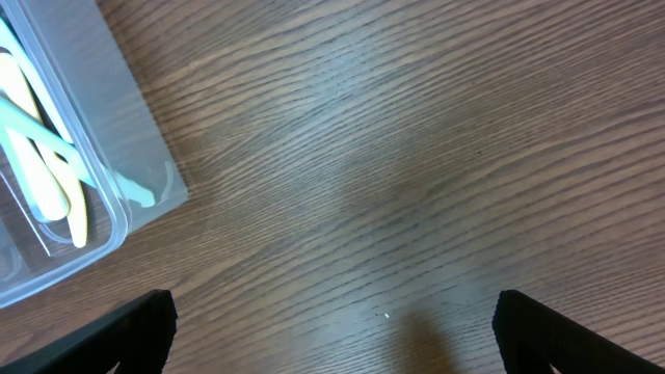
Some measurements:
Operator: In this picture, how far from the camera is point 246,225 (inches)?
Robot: It's 11.4 in away.
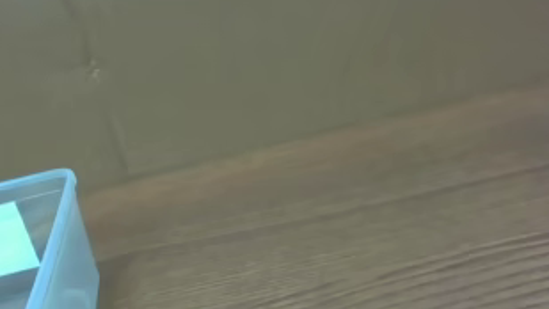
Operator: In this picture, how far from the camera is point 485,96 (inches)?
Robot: It's 25.0 in away.
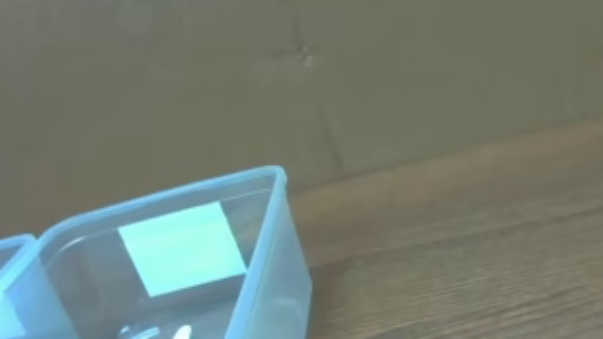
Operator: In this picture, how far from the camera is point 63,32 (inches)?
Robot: It's 24.7 in away.
